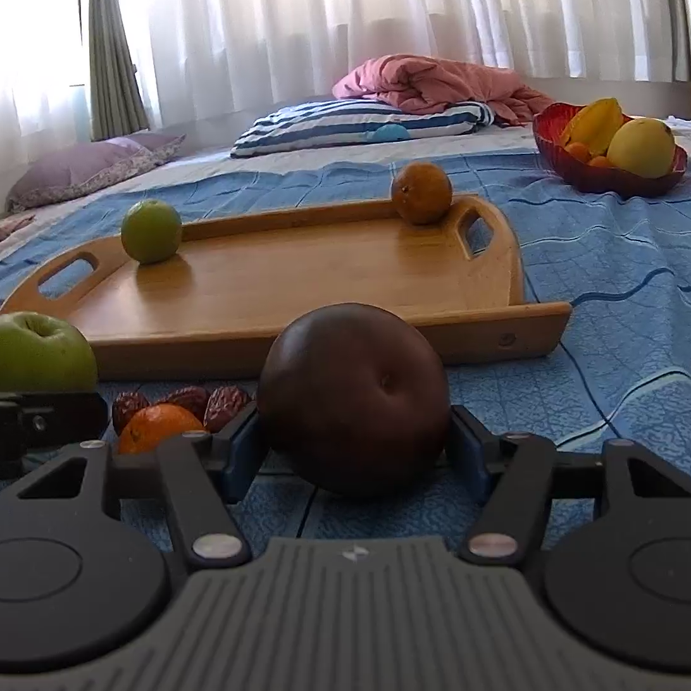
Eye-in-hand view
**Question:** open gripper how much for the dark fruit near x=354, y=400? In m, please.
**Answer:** 0.05 m

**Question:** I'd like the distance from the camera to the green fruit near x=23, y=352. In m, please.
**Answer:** 0.14 m

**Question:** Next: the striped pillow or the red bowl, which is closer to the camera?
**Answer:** the red bowl

